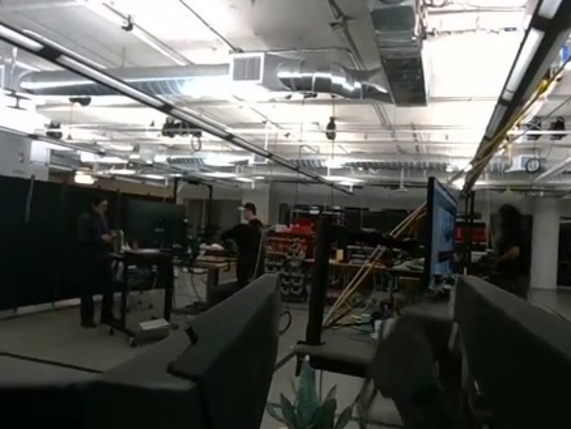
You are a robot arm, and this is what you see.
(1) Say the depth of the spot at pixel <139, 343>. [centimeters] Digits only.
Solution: 405.2
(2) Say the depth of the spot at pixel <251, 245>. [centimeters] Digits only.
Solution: 457.4
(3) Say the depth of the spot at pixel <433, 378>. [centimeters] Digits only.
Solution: 37.7
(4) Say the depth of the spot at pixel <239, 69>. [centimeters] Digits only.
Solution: 366.4
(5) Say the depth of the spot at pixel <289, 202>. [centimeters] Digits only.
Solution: 560.0
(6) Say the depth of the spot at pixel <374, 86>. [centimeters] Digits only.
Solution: 358.5
